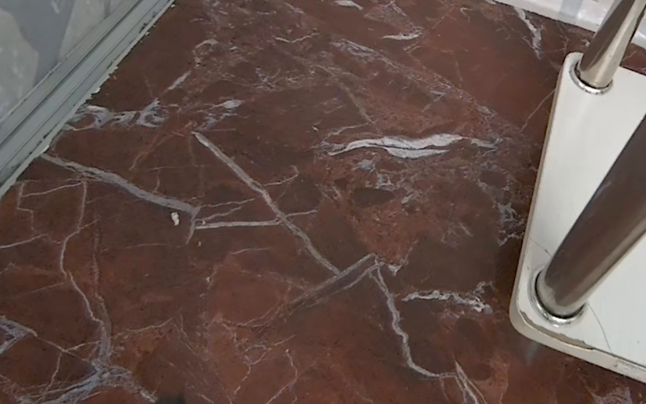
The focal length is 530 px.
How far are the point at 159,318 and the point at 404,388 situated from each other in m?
0.141

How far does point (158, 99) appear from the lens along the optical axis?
41.3 centimetres

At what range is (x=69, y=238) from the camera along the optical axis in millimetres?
361

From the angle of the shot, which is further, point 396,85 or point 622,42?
point 396,85

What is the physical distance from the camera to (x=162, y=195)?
1.226ft

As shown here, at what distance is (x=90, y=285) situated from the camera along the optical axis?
0.346 metres

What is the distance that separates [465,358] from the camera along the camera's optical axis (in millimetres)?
312

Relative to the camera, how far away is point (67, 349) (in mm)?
329

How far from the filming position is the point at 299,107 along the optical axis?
1.337ft

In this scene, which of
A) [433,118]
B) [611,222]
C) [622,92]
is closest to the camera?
[611,222]

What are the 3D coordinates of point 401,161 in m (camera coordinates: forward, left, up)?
(0.382, -0.059, 0.027)

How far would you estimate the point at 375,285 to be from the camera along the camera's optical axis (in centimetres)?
33.6

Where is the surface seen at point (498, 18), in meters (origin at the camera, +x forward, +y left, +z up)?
(0.457, -0.162, 0.160)

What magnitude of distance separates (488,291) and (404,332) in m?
0.059

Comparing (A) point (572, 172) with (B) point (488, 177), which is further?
(B) point (488, 177)

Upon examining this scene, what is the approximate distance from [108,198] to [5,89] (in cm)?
15.5

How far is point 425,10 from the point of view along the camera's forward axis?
0.461 meters

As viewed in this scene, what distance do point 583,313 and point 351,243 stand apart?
151mm

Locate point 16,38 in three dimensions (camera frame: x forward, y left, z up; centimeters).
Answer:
(45.3, 22.0, 11.8)

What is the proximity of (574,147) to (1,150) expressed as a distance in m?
0.402

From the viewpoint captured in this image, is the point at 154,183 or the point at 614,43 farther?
the point at 154,183

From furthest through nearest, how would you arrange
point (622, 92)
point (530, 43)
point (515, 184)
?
point (530, 43) → point (515, 184) → point (622, 92)

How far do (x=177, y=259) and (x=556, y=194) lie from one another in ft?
0.745
